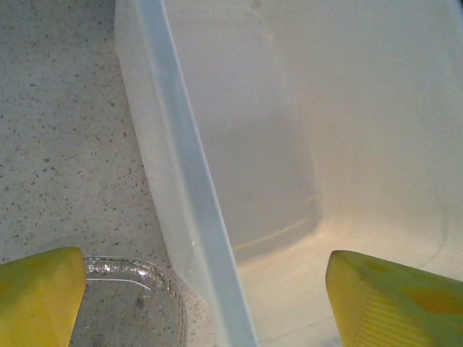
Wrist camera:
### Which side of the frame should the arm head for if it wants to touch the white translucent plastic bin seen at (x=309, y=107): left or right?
Right

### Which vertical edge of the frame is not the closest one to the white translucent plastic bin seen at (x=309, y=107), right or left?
Left

